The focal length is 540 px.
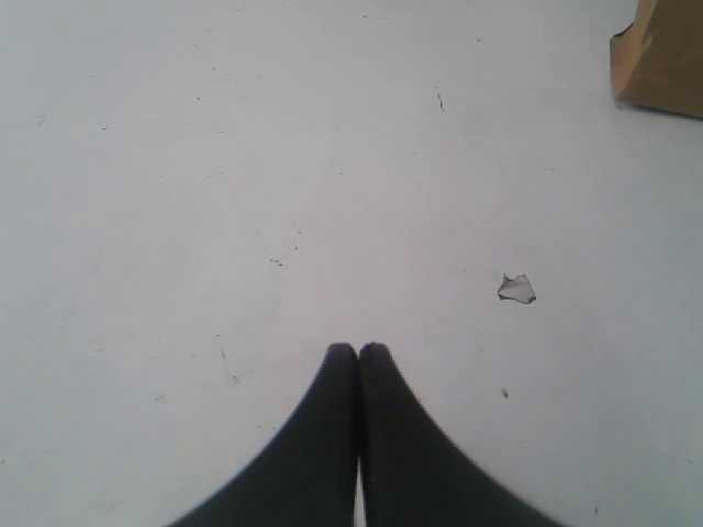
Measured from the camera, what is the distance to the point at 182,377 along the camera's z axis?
0.27 meters

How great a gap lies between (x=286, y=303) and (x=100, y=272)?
0.372 feet

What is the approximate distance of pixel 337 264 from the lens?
0.33 metres

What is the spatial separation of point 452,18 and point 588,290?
41.4 centimetres

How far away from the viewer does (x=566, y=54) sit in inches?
21.38

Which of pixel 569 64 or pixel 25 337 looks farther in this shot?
pixel 569 64

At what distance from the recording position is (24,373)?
26.9 centimetres

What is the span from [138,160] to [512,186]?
27.4 cm

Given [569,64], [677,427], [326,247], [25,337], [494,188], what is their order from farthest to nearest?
[569,64] → [494,188] → [326,247] → [25,337] → [677,427]

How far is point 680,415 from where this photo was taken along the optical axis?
0.835ft

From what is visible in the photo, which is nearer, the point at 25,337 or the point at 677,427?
the point at 677,427

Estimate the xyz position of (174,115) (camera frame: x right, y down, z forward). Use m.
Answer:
(-0.146, -0.103, 0.453)

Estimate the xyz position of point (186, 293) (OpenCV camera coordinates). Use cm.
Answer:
(-9.3, 3.1, 30.8)

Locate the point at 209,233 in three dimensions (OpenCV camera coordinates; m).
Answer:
(-0.090, -0.004, 0.346)

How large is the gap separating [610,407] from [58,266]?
30.9cm

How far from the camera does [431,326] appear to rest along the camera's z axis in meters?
0.29

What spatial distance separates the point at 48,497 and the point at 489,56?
502mm

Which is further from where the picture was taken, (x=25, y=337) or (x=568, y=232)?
(x=568, y=232)

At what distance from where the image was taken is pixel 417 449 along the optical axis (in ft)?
0.25

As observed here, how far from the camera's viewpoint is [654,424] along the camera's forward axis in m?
0.25

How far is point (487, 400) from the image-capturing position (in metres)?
0.26

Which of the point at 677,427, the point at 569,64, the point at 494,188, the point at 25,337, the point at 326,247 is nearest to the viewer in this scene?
the point at 677,427

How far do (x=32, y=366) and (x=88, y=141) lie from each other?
0.21 m
